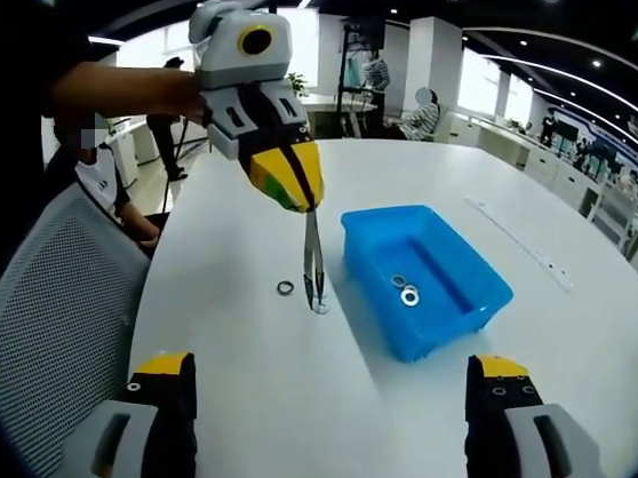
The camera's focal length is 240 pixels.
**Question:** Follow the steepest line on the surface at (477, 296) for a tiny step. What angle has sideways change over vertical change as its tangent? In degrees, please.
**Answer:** 9

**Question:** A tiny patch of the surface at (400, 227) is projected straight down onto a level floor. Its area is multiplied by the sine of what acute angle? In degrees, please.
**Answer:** 6

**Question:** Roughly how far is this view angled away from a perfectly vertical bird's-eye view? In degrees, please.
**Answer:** 53

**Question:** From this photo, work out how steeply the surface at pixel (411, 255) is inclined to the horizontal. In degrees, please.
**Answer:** 3

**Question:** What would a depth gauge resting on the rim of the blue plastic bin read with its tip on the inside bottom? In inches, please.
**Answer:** 2

